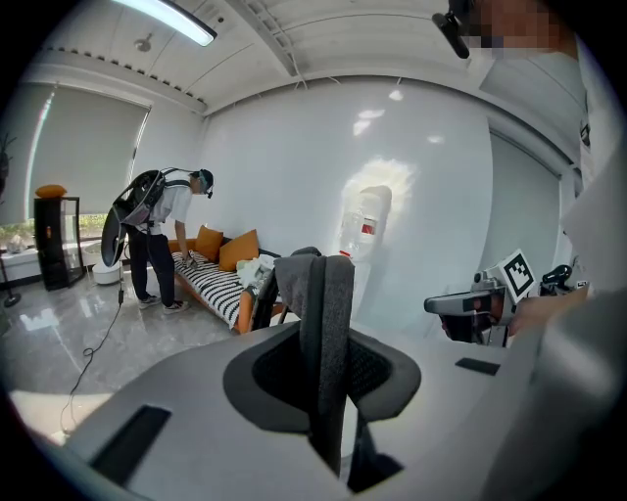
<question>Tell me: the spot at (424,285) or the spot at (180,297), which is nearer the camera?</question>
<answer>The spot at (424,285).</answer>
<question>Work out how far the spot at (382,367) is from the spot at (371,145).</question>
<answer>Approx. 1492 mm.</answer>
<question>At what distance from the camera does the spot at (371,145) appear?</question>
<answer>Approx. 1095 mm.</answer>
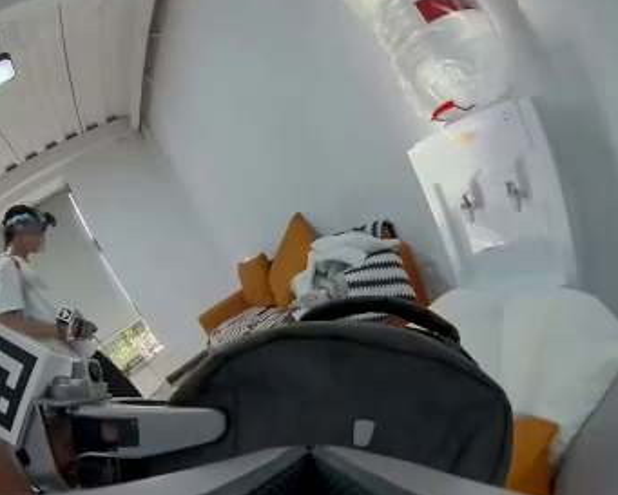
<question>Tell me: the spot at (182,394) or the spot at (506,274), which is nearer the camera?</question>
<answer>The spot at (182,394).</answer>
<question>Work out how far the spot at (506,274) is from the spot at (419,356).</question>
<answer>Approx. 545 mm.</answer>
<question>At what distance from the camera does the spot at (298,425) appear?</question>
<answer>Approx. 167 mm.</answer>
